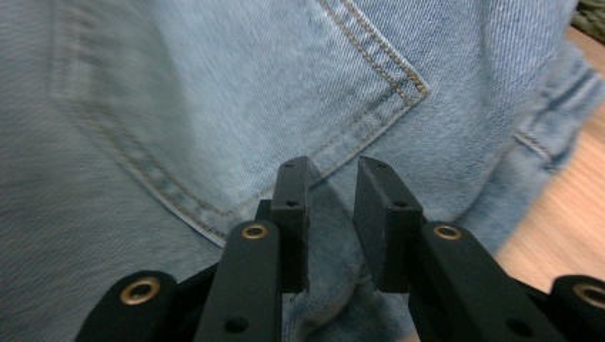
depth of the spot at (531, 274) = 4.2 inches
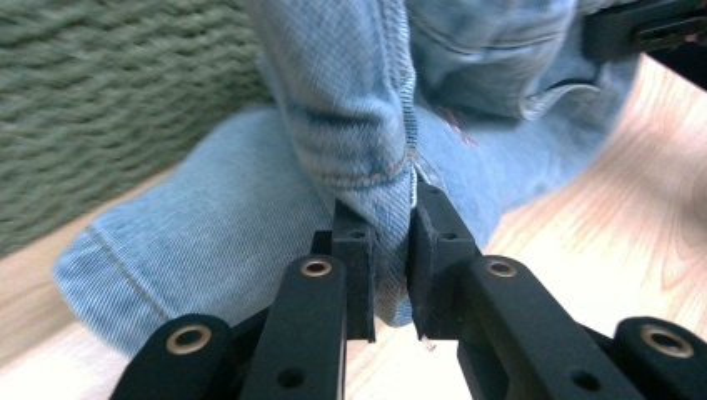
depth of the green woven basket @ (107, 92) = 5.9 inches
